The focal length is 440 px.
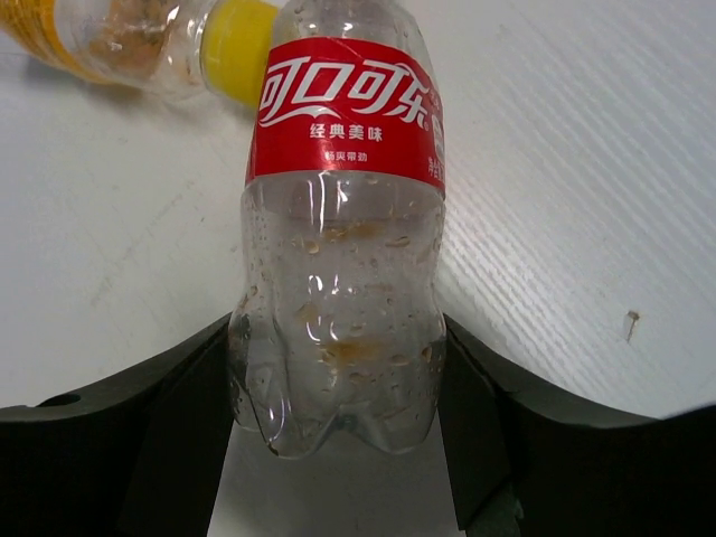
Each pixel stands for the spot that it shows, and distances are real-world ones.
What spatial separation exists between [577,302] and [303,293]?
0.304 feet

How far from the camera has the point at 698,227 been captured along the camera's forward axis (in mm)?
138

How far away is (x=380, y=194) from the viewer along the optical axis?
0.347ft

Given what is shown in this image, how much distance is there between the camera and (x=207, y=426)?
0.109 metres

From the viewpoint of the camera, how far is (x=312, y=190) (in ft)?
0.341

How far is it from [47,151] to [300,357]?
15.6 centimetres

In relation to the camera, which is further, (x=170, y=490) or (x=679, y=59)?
(x=679, y=59)

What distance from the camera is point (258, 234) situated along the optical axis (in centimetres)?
11.1

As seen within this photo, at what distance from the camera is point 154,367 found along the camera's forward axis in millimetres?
96

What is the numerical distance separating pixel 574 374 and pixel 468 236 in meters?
0.056

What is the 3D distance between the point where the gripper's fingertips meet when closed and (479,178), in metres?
0.069

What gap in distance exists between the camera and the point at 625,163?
0.143 m

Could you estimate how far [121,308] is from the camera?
16.9 centimetres

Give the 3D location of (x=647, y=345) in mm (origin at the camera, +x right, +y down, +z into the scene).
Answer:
(92, 22, 138)

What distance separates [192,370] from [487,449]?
66mm

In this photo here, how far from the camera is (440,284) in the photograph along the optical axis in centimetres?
15.0

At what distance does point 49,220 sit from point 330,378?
149 millimetres

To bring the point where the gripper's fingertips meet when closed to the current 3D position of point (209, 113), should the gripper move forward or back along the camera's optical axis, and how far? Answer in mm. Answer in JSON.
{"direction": "forward", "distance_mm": 19}

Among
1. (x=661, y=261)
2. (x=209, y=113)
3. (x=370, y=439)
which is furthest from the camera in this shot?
(x=209, y=113)

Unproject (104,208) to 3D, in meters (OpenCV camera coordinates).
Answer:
(-0.101, -0.027, 0.173)

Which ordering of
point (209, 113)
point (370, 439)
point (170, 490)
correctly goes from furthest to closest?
point (209, 113) > point (370, 439) > point (170, 490)

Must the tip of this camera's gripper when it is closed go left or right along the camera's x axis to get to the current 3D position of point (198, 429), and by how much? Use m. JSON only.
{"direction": "left", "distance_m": 0.031}

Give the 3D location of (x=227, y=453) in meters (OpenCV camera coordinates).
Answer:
(-0.047, 0.065, 0.158)

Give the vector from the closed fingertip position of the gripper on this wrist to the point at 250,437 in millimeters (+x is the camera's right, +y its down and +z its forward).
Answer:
(-33, 42, 7)

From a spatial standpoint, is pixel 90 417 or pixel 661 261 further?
pixel 661 261

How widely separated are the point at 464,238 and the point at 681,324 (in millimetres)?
73

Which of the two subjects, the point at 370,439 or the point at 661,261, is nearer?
the point at 370,439
